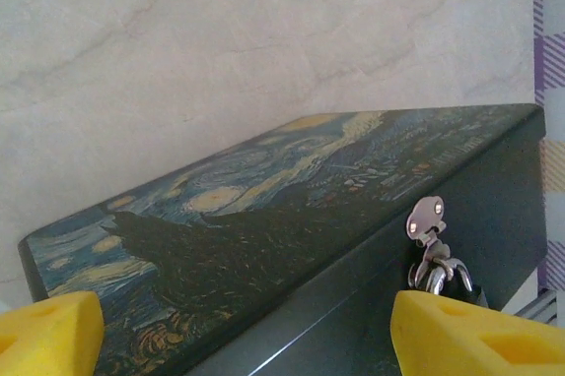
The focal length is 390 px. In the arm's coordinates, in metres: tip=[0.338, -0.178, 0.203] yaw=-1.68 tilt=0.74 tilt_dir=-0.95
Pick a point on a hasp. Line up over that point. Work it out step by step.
Hasp: pixel (425, 218)
Going straight down, the gripper lands at: (225, 300)
Gap right in the image ≈ 0.076 m
Gap up in the image ≈ 0.016 m
Image right, in the arm's axes = (cos(yaw), sin(yaw)) = (cos(-1.68), sin(-1.68)) = (-0.109, -0.994)
Image up, in the arm's axes = (-sin(yaw), cos(yaw)) = (0.994, -0.109)
Move = gap right × image right + gap up × image up = 0.076 × (-0.109, -0.994) + 0.016 × (0.994, -0.109) = (0.008, -0.077) m
Target = tip + move = (0.338, -0.178) + (0.008, -0.077) = (0.346, -0.255) m
Distance to move = √(0.008² + (-0.077)²) = 0.077 m
Lined up before moving (within 0.02 m)? 0.077 ≥ 0.02, so no
